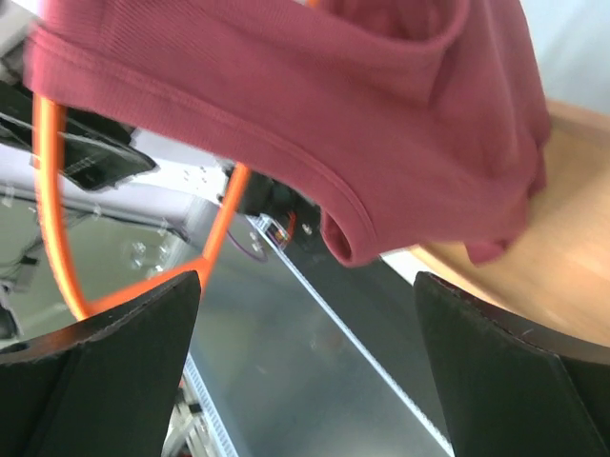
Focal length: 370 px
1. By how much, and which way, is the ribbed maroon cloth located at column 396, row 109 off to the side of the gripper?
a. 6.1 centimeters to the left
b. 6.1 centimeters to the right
b
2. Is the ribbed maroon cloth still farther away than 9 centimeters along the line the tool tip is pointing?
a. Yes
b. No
a
